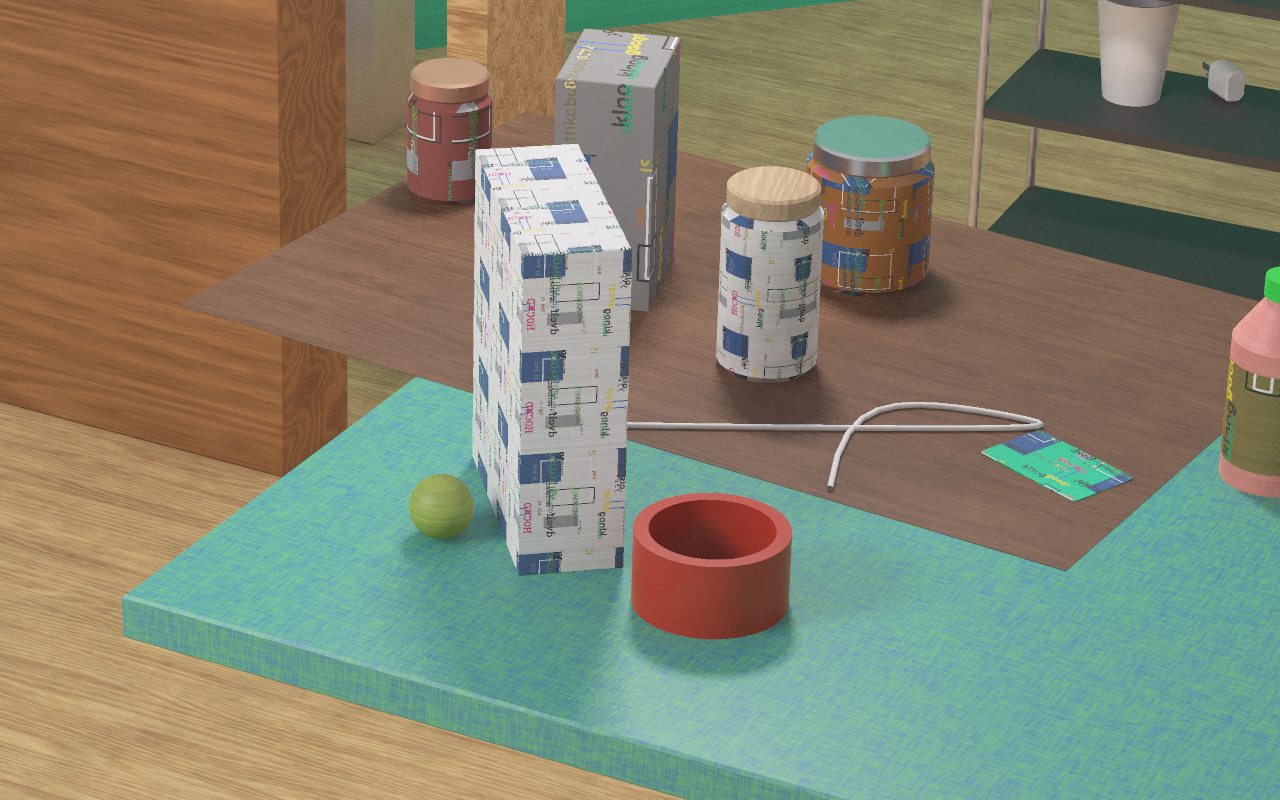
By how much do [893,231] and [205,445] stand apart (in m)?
1.743

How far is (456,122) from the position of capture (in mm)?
2934

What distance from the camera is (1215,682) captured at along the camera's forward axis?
93.42 inches

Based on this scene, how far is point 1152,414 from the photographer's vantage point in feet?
8.819

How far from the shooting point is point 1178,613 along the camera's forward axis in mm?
2446

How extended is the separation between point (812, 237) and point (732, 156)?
2574 mm

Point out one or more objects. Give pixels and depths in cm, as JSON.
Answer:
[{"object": "jar", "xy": [873, 203], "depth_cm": 280.6}]

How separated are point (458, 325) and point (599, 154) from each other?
0.494 feet

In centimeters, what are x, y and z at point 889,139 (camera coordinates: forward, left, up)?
(282.8, -17.2, 17.9)

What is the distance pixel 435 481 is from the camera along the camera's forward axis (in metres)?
2.489

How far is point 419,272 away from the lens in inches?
112.61

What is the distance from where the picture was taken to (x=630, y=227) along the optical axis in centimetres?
278.5

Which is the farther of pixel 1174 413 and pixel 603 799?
pixel 603 799

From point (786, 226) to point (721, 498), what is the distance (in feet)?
0.886

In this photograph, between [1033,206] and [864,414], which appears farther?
[1033,206]

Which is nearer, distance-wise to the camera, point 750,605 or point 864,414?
point 750,605

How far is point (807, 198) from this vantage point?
266.4 cm

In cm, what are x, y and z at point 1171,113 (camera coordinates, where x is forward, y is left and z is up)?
(413.1, -53.5, 28.8)
